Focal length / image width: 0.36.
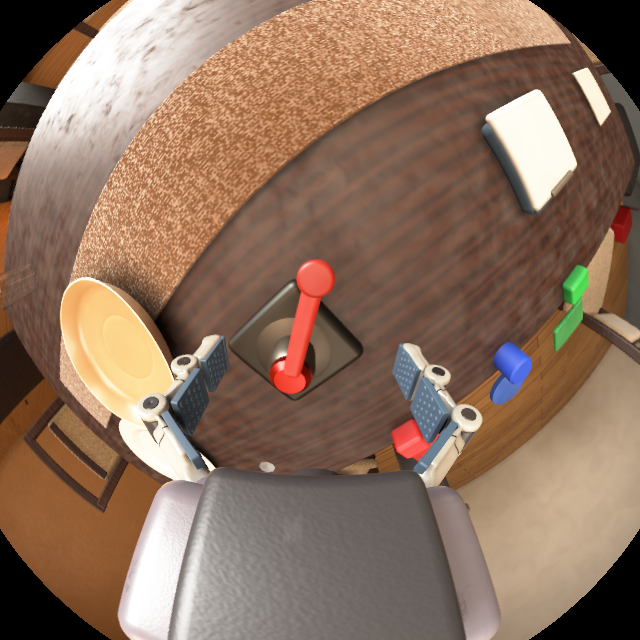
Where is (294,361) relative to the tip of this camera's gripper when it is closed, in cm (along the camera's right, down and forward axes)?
(-1.8, 1.6, 6.8)

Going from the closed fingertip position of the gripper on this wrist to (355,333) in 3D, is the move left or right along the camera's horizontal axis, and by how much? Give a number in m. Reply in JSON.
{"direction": "right", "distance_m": 0.049}

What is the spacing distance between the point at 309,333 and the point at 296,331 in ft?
0.037

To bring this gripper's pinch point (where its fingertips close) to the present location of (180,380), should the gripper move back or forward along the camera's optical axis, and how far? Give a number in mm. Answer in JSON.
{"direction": "back", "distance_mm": 49}

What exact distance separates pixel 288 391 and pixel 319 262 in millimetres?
136

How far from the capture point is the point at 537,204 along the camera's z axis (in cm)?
17.4

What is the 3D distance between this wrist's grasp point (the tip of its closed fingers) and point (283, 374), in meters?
0.093

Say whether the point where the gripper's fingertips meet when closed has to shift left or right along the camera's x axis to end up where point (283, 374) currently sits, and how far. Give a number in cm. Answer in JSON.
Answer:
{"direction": "left", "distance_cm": 3.1}

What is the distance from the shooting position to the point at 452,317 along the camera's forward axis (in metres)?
0.276

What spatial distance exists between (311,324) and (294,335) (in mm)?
18

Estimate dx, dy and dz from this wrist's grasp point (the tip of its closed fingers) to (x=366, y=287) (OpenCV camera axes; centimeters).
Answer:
(5.8, -5.9, 12.1)

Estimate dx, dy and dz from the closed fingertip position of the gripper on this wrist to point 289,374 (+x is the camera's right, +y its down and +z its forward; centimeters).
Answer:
(-2.4, 3.0, 7.4)

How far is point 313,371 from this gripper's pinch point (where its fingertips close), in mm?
108

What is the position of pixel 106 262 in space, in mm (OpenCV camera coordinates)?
(-307, -83, 223)

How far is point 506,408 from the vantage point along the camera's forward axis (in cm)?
149.7

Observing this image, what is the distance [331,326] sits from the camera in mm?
260

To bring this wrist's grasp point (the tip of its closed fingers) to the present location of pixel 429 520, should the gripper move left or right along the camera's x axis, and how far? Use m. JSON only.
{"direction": "right", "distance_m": 0.019}

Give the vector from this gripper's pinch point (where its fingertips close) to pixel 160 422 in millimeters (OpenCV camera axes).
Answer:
(-55, 17, -72)

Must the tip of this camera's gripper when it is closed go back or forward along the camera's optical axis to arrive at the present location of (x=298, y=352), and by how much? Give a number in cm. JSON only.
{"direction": "forward", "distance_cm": 6.4}

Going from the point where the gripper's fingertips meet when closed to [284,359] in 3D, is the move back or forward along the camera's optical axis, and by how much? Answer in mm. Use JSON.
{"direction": "forward", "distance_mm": 84}
